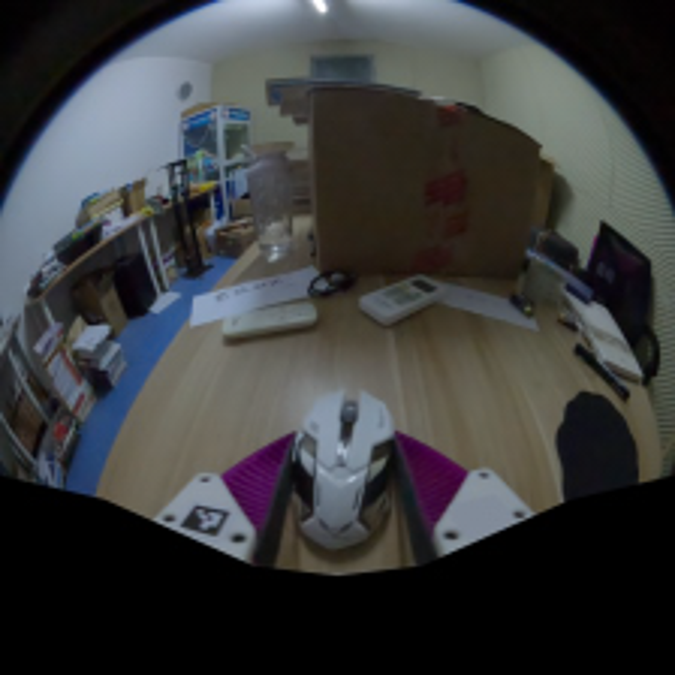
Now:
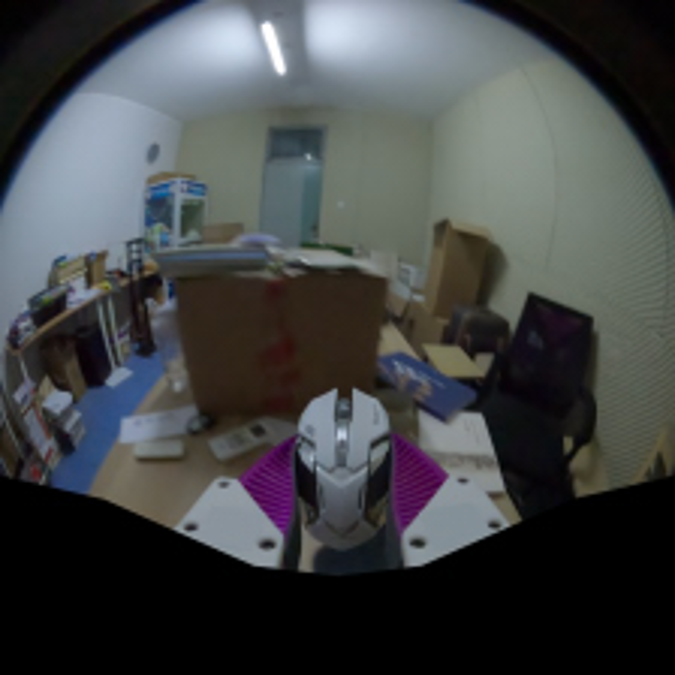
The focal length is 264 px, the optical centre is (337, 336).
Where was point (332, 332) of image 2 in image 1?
[502, 178]
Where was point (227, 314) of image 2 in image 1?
[391, 131]
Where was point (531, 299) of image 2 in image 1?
[604, 229]
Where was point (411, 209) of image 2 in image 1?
hidden
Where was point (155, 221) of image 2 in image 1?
[195, 149]
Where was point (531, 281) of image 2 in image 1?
[597, 215]
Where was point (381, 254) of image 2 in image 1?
hidden
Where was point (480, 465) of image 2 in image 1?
[623, 348]
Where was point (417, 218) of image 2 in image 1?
hidden
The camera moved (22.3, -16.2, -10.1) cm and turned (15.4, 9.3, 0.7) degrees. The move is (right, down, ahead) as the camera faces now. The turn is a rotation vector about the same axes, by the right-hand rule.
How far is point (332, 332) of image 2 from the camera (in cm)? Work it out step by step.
Same point in image 1: (502, 178)
Lens distortion: too large to triangulate
Depth by eye ~ 51.4 cm
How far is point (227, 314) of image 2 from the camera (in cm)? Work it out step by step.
Same point in image 1: (391, 131)
Lens distortion: too large to triangulate
Depth by eye ~ 45.4 cm
